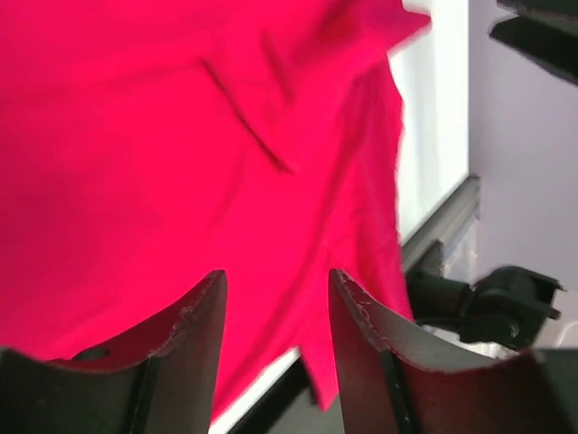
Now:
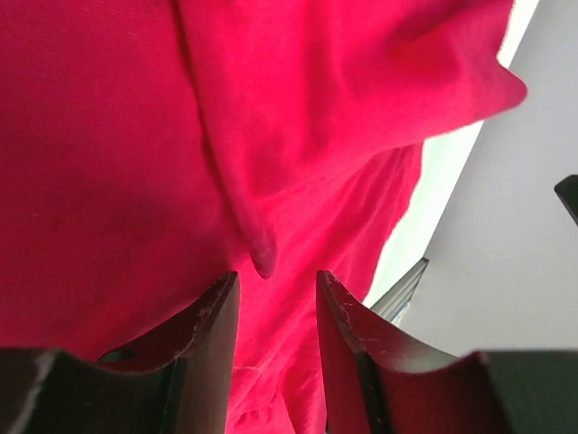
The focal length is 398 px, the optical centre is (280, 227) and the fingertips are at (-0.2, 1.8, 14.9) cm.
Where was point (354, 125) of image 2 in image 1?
[305, 85]
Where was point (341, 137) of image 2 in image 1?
[301, 94]
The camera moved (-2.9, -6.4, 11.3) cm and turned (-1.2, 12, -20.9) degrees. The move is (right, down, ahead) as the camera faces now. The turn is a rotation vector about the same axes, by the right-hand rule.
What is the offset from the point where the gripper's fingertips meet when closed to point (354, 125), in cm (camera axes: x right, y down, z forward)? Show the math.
Match in image 1: (305, 85)
Lens distortion: small
Without the rotation = (305, 85) rotated by (1.2, -12, 20.9) degrees = (274, 80)
Disparity in x = 274 - 354 = -80 px
Pixels from centre = 274 - 280 = -6 px
Depth = (focal length · move right - pixels from centre · move ahead) / disparity = (398 · (-2.9) - (-6) · 11.3) / (-80) = (-1154.2 - (-67.8)) / (-80) = -1086.4 / (-80) = 13.6 cm
Right of the camera = (x - centre x) · depth / focal length = (354 - 280) · 13.6 / 398 = 2.5 cm
Down from the camera = (y - centre y) · depth / focal length = (125 - 227) · 13.6 / 398 = -3.5 cm
From the fingertips = (right, down, depth) - fingertips = (2.5, -3.5, 13.6) - (-0.2, 1.8, 14.9) = (2.7, -5.3, -1.3) cm
Between the fingers? no
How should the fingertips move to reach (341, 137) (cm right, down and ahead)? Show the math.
Match in image 1: (301, 94)
Lens distortion: small
Without the rotation = (301, 94) rotated by (1.2, -12, 20.9) degrees = (267, 86)
Disparity in x = 267 - 341 = -74 px
Pixels from centre = 267 - 280 = -13 px
Depth = (focal length · move right - pixels from centre · move ahead) / disparity = (398 · (-2.9) - (-13) · 11.3) / (-74) = (-1154.2 - (-146.9)) / (-74) = -1007.3 / (-74) = 13.6 cm
Right of the camera = (x - centre x) · depth / focal length = (341 - 280) · 13.6 / 398 = 2.1 cm
Down from the camera = (y - centre y) · depth / focal length = (137 - 227) · 13.6 / 398 = -3.1 cm
From the fingertips = (right, down, depth) - fingertips = (2.1, -3.1, 13.6) - (-0.2, 1.8, 14.9) = (2.3, -4.9, -1.3) cm
Between the fingers? no
